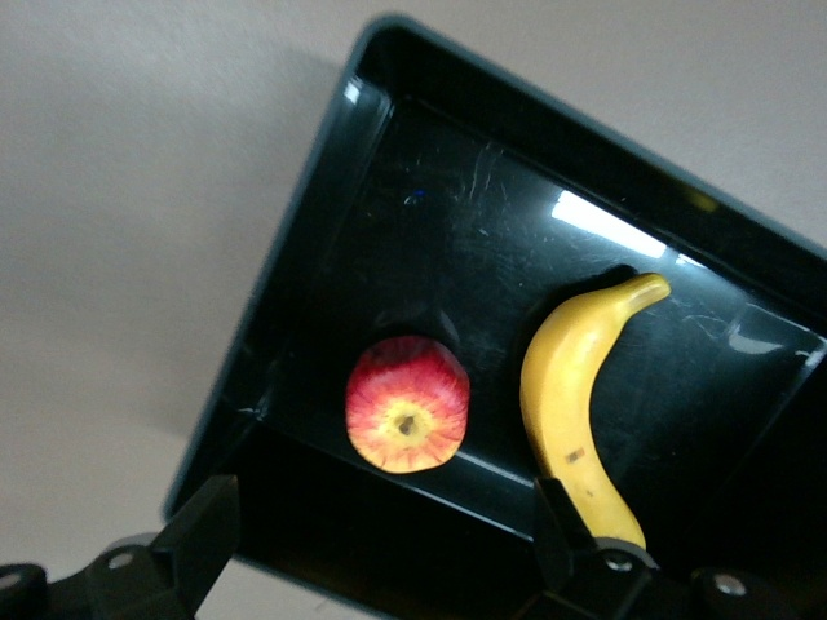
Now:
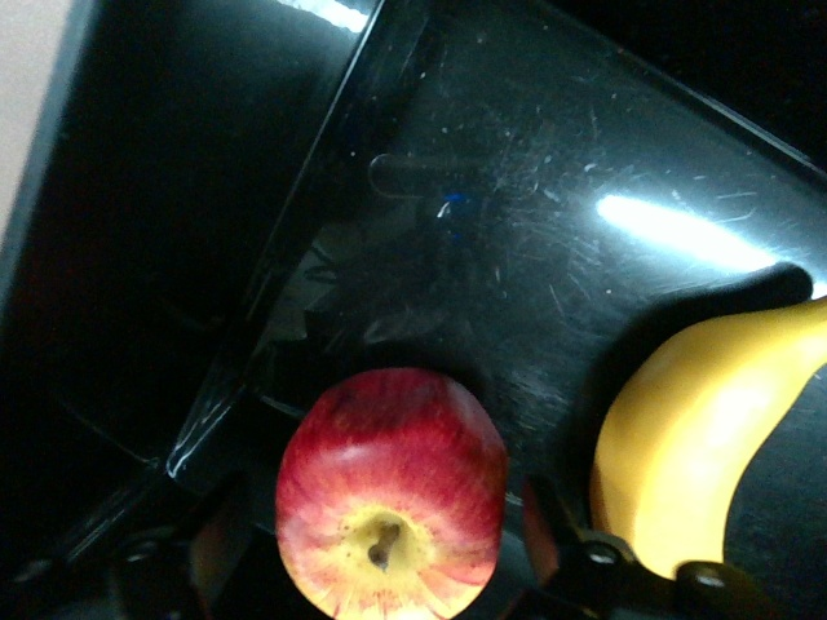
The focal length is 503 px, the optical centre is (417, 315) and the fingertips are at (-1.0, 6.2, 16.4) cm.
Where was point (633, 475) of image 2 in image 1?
[537, 385]
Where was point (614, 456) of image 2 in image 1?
[527, 377]
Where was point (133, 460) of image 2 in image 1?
[237, 412]
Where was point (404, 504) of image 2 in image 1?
[417, 398]
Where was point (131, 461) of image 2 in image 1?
[236, 412]
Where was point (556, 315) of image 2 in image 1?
[492, 300]
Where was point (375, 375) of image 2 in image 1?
[390, 340]
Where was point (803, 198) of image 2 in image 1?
[620, 226]
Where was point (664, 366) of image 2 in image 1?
[551, 323]
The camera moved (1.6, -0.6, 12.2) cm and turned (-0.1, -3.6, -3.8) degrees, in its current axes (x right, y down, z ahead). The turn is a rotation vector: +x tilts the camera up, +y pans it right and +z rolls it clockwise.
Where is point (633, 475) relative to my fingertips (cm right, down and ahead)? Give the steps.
Same point in image 1: (537, 385)
Lens distortion: small
Corrected for the turn = (537, 385) rotated by (0.1, 3.6, 3.8) degrees = (566, 394)
Shift in y = 394 − 475 = -81 px
Pixels from centre = 394 − 315 = 79 px
Depth = (focal length × move down − pixels from centre × move ahead) / shift = (503 × (-0.6) − 79 × 12.2) / (-81) = (-301.8 − 963.8) / (-81) = -1265.6 / (-81) = 15.6 cm
Right of the camera = (x − centre x) × depth / focal length = (633 − 417) × 15.6 / 503 = 6.7 cm
Down from the camera = (y − centre y) × depth / focal length = (475 − 315) × 15.6 / 503 = 5.0 cm
Offset = (right, down, depth) − fingertips = (6.7, 5.0, 15.6) − (-1.0, 6.2, 16.4) = (7.7, -1.2, -0.8) cm
Between the fingers? no
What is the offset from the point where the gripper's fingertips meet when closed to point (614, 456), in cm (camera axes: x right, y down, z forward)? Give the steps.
Same point in image 1: (527, 377)
Lens distortion: small
Corrected for the turn = (527, 377) rotated by (0.1, 3.6, 3.8) degrees = (556, 385)
Shift in y = 385 − 456 = -71 px
Pixels from centre = 385 − 315 = 70 px
Depth = (focal length × move down − pixels from centre × move ahead) / shift = (503 × (-0.6) − 70 × 12.2) / (-71) = (-301.8 − 854) / (-71) = -1155.8 / (-71) = 16.3 cm
Right of the camera = (x − centre x) × depth / focal length = (614 − 417) × 16.3 / 503 = 6.4 cm
Down from the camera = (y − centre y) × depth / focal length = (456 − 315) × 16.3 / 503 = 4.6 cm
Offset = (right, down, depth) − fingertips = (6.4, 4.6, 16.3) − (-1.0, 6.2, 16.4) = (7.4, -1.6, -0.1) cm
Between the fingers? no
